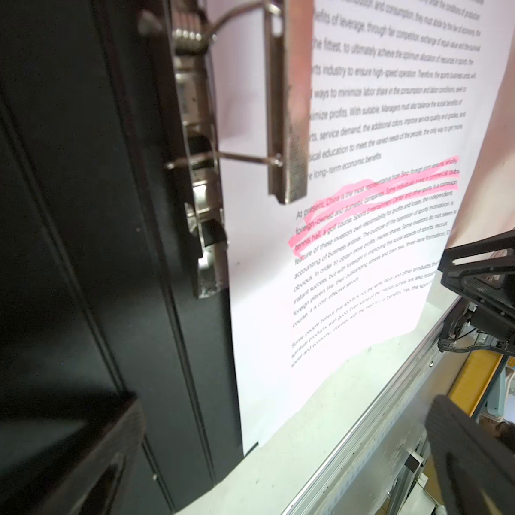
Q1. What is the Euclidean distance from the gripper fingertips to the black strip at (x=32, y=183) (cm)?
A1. 9 centimeters

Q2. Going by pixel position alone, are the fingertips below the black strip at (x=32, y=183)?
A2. yes

